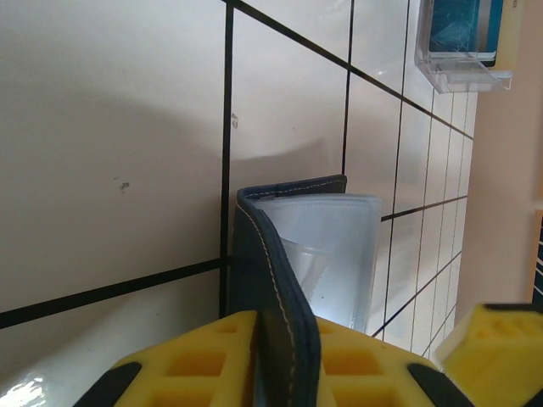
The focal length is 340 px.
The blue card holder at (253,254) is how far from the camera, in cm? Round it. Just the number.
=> 10
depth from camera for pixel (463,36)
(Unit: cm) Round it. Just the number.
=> 29
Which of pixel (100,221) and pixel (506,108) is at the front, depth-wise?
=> pixel (100,221)
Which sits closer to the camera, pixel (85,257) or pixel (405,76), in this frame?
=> pixel (85,257)
